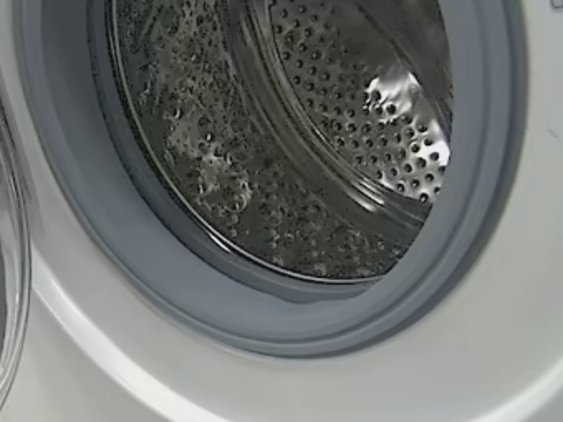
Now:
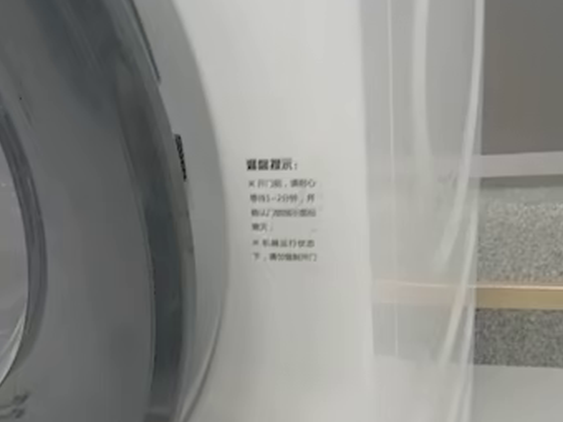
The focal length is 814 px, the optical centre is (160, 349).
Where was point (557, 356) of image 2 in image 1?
out of view
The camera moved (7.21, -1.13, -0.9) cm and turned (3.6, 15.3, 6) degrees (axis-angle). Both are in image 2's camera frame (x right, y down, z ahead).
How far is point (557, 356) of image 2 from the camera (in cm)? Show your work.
In image 1: out of view, so can't triangulate
Depth ~ 100.9 cm
